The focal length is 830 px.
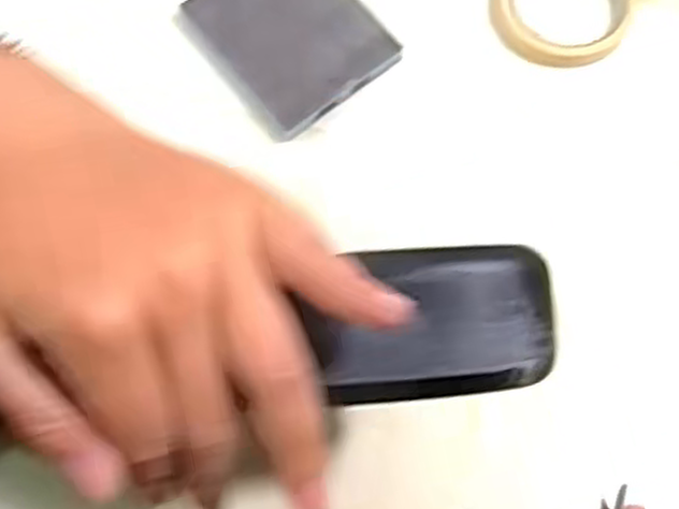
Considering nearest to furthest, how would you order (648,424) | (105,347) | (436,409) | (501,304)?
(105,347) → (501,304) → (436,409) → (648,424)

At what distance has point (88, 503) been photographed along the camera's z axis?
487 mm

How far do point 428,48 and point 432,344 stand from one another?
0.386m

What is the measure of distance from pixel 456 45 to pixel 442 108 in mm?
44

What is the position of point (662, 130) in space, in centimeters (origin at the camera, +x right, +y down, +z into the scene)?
(21.6, -8.2, 54.9)

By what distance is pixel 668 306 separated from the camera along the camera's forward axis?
0.546m

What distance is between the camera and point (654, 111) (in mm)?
550

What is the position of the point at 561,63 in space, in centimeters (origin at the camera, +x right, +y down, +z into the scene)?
(15.1, -12.8, 56.3)

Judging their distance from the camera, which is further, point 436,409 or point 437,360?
point 436,409

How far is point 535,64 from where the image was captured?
56.6cm

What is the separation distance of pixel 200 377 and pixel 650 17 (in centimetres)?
46.1

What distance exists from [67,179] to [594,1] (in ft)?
1.490

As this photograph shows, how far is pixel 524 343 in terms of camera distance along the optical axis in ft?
0.776

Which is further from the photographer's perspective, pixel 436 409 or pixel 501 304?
pixel 436 409

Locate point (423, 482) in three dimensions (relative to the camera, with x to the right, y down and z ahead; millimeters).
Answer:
(50, 134, 480)

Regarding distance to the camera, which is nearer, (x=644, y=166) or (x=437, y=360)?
(x=437, y=360)

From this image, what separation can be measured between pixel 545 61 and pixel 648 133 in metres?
0.084

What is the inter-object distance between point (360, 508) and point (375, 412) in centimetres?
5.6

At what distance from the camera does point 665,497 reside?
51.8 centimetres

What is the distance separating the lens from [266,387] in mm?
218

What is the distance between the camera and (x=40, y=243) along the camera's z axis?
218 millimetres

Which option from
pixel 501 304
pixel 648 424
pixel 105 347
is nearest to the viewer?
pixel 105 347

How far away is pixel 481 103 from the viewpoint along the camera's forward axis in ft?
1.873
